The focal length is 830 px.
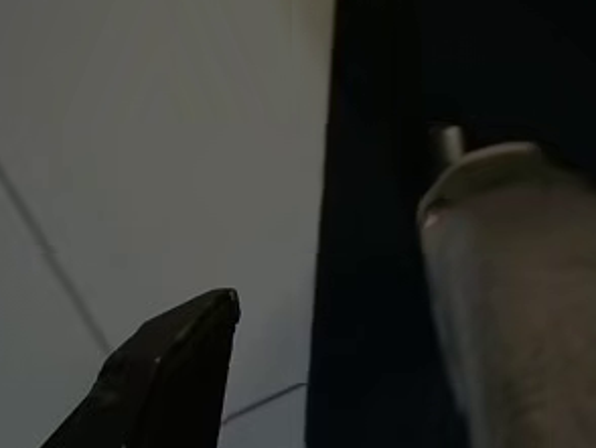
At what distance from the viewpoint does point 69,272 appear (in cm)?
65.6

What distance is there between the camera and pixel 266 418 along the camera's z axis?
666 millimetres

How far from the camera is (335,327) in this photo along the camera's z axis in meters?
0.65

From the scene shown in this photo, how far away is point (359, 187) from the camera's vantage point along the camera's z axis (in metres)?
0.63

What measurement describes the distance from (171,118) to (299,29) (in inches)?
4.54

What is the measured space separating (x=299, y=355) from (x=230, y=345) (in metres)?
0.55

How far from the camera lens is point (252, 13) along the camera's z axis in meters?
0.61

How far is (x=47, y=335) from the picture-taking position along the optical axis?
26.20 inches

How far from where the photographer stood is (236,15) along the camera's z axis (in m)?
0.62

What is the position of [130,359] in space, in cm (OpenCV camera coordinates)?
(-1.7, 1.4, 8.9)

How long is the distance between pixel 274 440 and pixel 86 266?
0.20m

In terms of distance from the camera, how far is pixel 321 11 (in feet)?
2.00

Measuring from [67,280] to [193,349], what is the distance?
585 mm

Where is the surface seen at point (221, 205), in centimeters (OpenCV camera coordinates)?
(-5.5, -1.4, 63.9)

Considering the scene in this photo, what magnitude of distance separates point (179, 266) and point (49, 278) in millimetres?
98

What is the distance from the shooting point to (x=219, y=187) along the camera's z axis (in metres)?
0.64

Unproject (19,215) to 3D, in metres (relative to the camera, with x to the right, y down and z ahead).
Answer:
(-0.204, -0.007, 0.653)

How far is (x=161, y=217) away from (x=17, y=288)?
12.2 cm
